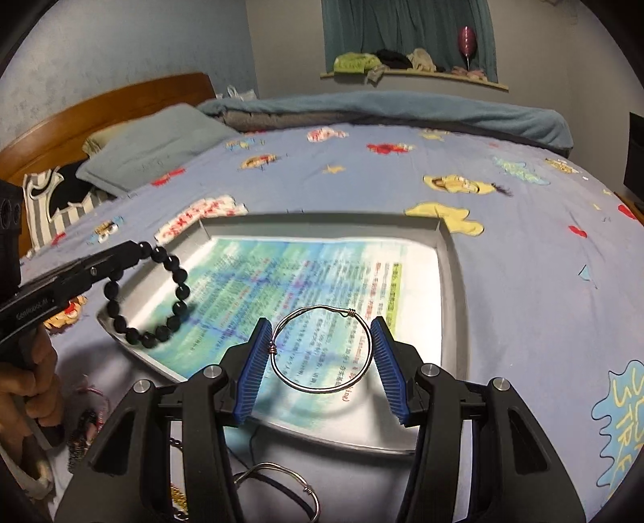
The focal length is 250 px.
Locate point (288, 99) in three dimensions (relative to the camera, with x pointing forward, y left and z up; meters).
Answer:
(0.982, 0.142, 0.778)

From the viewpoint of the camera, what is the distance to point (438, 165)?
0.438 metres

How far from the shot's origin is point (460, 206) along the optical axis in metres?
0.288

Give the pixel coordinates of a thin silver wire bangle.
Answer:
(323, 350)

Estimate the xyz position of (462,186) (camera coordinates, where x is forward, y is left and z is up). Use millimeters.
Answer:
(343, -235, 128)

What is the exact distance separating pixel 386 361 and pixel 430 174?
40.7 cm

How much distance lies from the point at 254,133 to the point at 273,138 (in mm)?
250

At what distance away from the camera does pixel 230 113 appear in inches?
41.35

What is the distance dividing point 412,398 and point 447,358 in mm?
76

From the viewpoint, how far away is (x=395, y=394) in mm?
72

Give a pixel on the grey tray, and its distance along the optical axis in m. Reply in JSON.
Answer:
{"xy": [452, 274], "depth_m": 0.158}

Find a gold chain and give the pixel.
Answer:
(176, 498)

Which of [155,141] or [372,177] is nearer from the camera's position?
[372,177]

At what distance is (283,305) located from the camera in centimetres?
19.7

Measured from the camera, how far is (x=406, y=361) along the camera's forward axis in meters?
0.082

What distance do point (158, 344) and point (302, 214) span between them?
0.618 feet

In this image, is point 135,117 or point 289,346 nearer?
point 289,346

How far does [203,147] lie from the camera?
85.9 cm

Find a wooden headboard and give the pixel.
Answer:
(100, 104)

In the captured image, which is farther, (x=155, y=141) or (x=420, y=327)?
(x=155, y=141)

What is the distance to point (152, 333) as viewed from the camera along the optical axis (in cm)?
18.8
